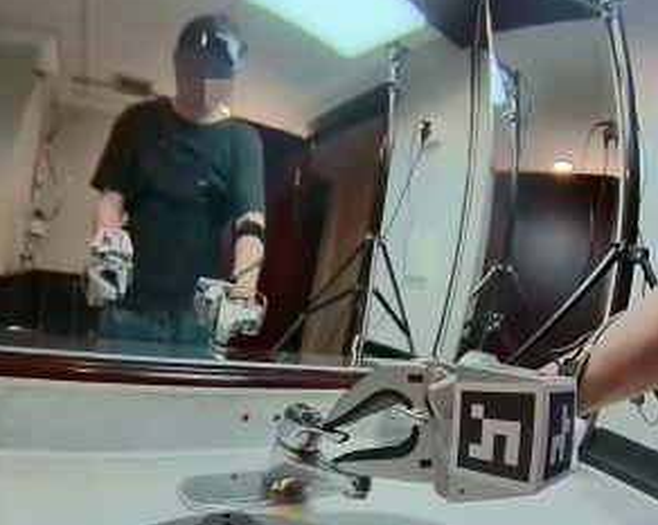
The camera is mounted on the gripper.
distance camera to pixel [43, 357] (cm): 27.8
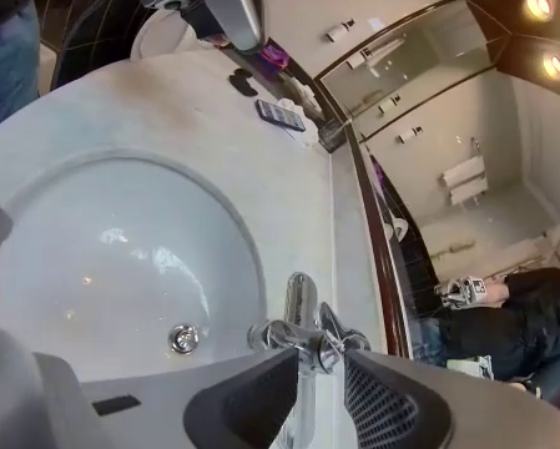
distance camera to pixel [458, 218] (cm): 125.5
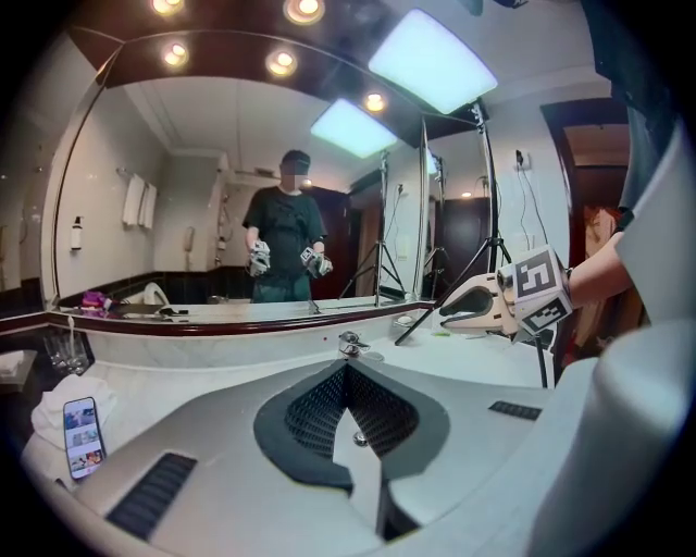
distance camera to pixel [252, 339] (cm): 38.6
